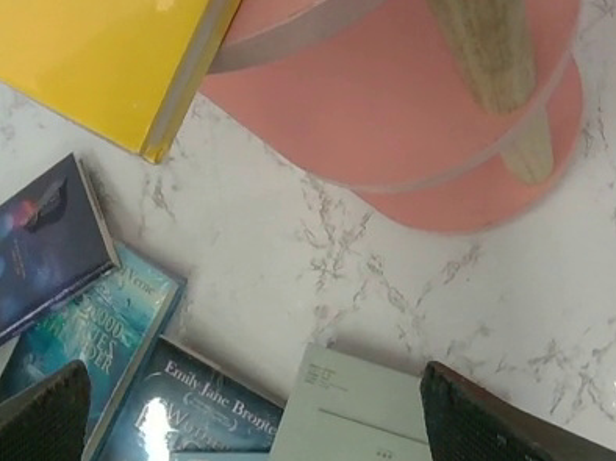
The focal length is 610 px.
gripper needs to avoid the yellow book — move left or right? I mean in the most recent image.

right

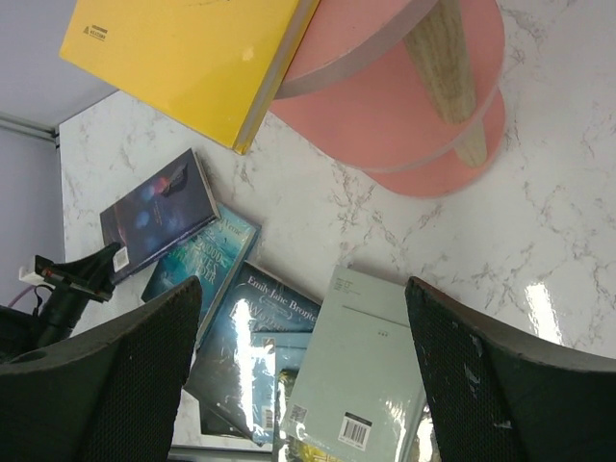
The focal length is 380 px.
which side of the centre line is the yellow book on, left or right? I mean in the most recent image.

left

